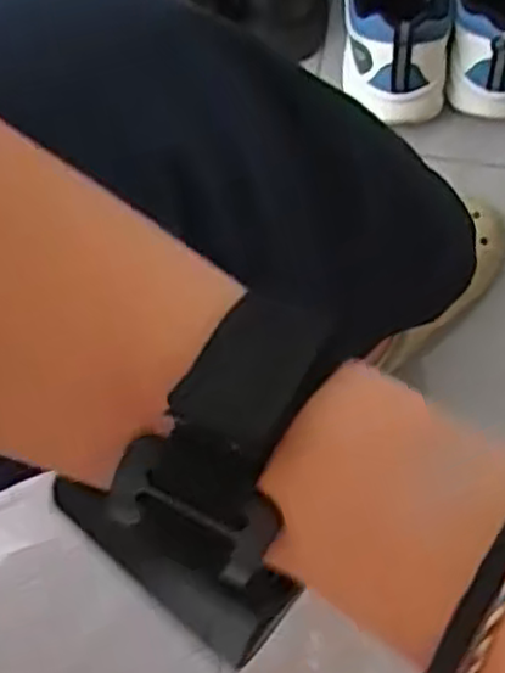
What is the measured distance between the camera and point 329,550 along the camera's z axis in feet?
0.580

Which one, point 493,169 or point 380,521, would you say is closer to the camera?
point 380,521

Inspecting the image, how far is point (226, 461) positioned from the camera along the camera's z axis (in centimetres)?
17.2

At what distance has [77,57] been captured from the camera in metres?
0.298

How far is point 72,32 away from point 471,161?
59.9 centimetres

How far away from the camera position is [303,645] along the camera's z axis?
2.208 ft

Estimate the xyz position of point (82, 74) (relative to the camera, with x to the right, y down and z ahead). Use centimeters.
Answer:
(-5.4, -8.4, 30.4)

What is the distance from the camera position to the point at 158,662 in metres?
0.678

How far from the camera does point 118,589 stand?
698 mm

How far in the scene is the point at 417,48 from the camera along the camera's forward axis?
0.745m

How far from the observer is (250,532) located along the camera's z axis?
0.181 metres

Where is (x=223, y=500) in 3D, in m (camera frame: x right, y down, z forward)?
(-0.006, 0.033, 0.177)

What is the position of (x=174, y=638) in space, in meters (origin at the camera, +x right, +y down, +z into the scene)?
(-0.061, 0.237, 0.679)

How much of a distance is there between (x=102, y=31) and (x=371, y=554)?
0.194 meters

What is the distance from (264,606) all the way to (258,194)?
0.209m

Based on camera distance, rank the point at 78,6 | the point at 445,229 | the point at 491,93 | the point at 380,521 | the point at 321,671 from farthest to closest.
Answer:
the point at 491,93 > the point at 321,671 > the point at 445,229 > the point at 78,6 > the point at 380,521

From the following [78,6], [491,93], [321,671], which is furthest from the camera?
[491,93]

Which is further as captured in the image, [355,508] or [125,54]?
[125,54]

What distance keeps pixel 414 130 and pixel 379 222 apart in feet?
1.342

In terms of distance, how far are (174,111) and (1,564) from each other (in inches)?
20.03

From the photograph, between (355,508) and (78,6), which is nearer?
(355,508)

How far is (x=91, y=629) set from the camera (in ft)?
2.272

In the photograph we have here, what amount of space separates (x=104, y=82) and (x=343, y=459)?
0.598 ft
